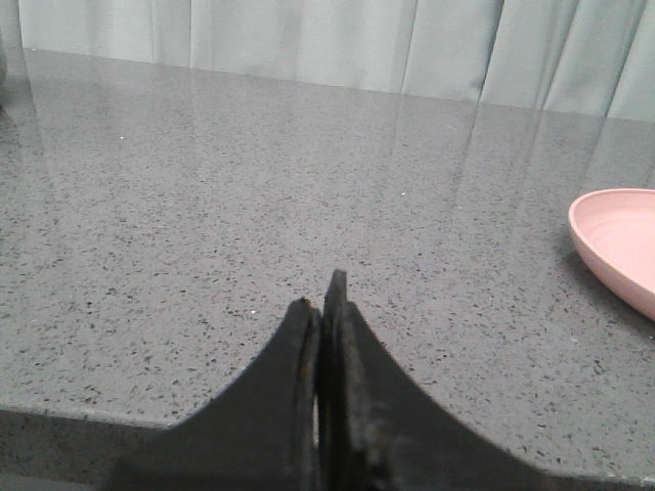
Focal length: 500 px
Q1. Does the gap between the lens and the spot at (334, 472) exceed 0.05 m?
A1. yes

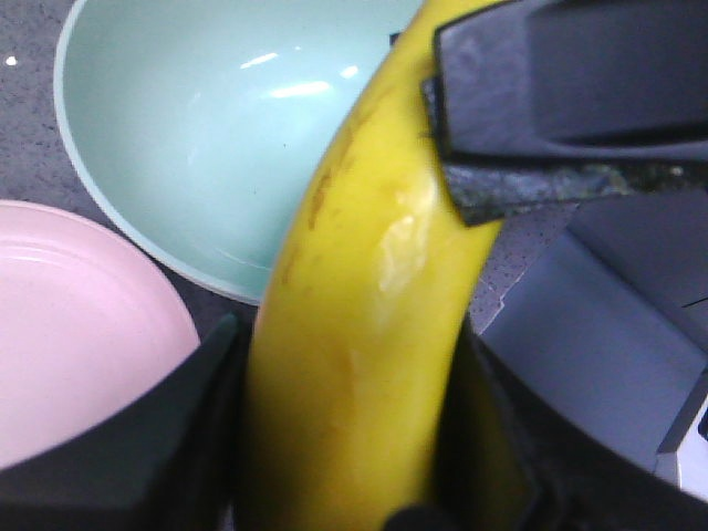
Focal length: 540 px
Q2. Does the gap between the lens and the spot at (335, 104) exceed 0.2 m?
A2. yes

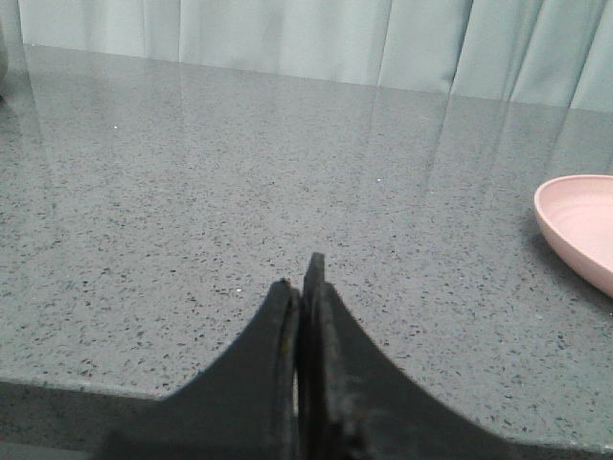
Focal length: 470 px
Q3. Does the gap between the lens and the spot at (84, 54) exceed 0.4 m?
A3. yes

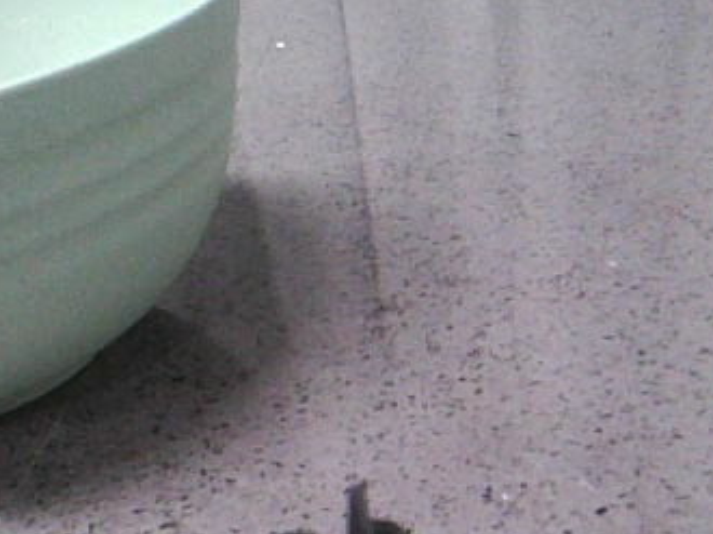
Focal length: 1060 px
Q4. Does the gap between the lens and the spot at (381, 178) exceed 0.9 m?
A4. no

